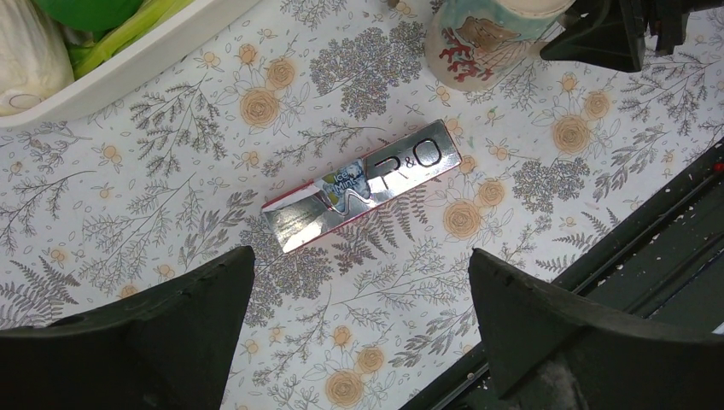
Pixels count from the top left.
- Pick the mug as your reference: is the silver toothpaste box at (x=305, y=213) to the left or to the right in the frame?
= left
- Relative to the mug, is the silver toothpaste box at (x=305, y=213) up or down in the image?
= down
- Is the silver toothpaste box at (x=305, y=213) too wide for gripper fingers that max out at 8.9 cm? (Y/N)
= N
